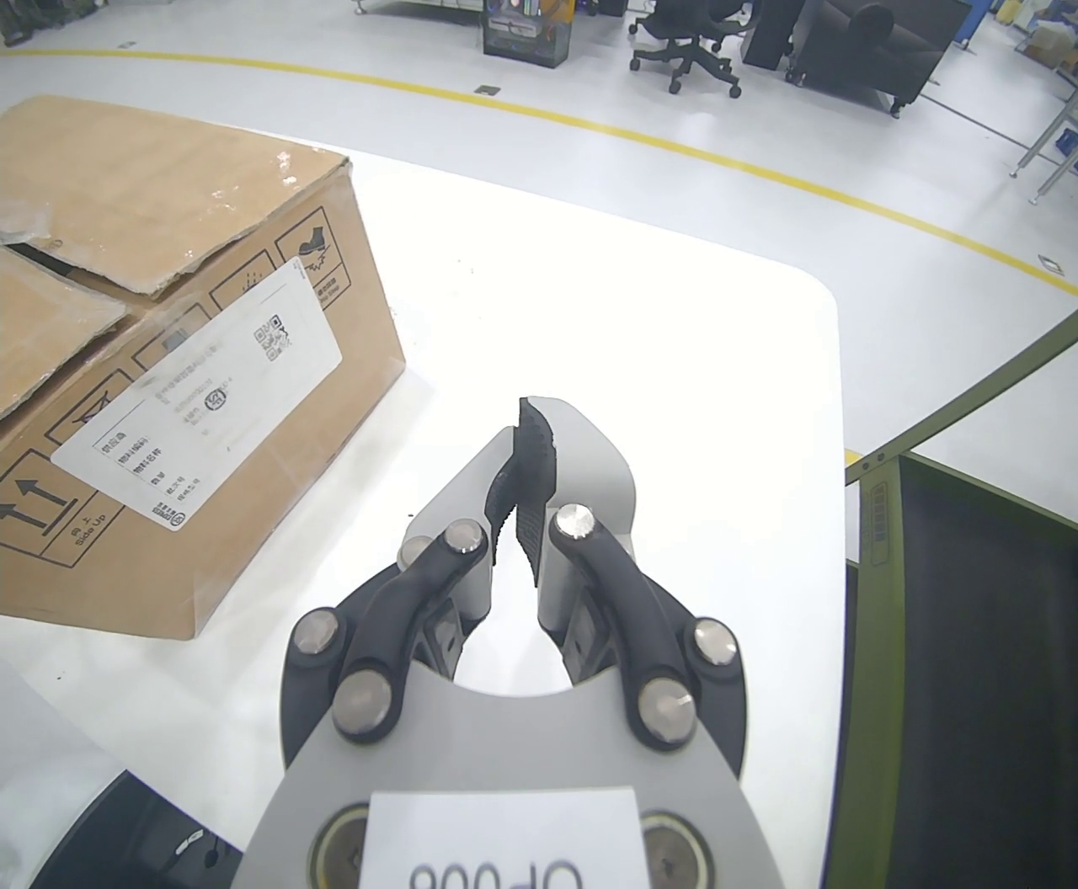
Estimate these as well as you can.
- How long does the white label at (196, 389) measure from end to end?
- around 127 millimeters
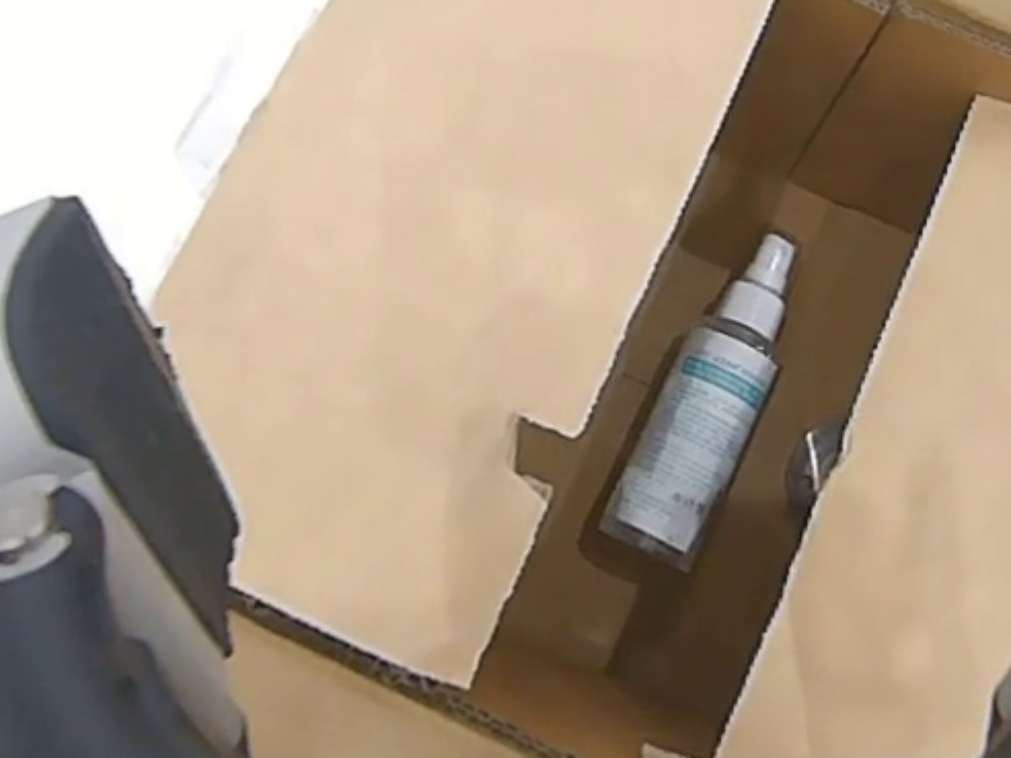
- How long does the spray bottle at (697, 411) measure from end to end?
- around 135 millimeters
